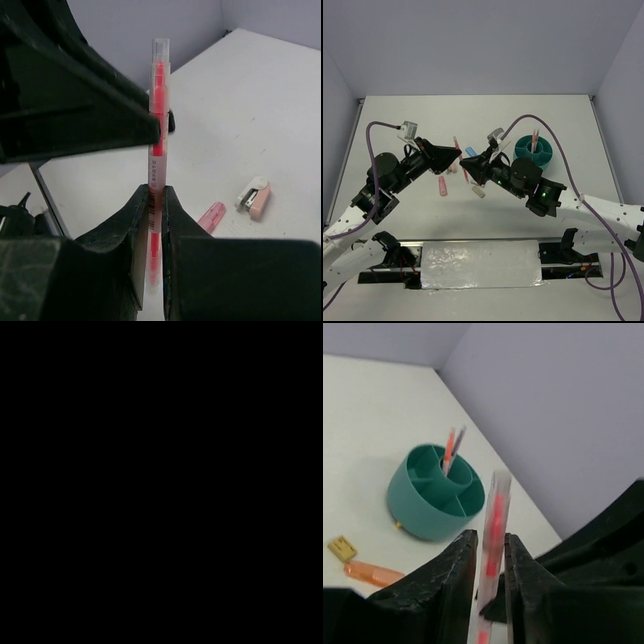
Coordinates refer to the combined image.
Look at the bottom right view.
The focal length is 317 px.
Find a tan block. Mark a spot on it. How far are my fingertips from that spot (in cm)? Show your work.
Where the fingertips would meet: at (488, 539), depth ≈ 14.9 cm
Tan block: at (342, 547), depth ≈ 42.2 cm
Ahead = object depth − fingertip depth = 42.2 − 14.9 = 27.3 cm
Right of the fingertips ≈ -20.9 cm
Down from the fingertips ≈ 4.2 cm
Straight-line distance = √(ahead² + right² + down²) = √(27.3² + (-20.9)² + 4.2²) = 34.6 cm
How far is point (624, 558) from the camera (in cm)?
17.1
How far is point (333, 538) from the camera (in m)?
0.434
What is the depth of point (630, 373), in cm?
66.2
